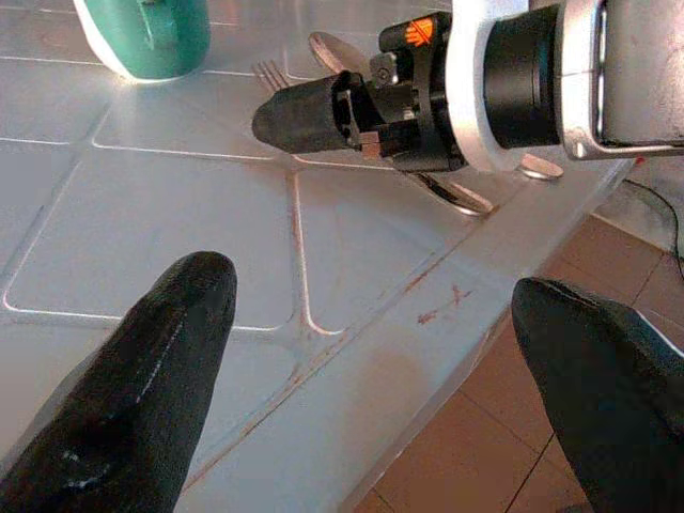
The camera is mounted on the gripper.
Relative to the camera, the point at column 601, row 455 sits at a depth of 6.9 centimetres.
Along the camera's viewing axis, the point at column 156, row 189 is 20.2 centimetres out.
From the lens, the point at column 258, row 292 is about 16.0 centimetres away.
The point at column 258, row 292 lies at a distance from the point at column 560, row 139 of about 11.7 centimetres.
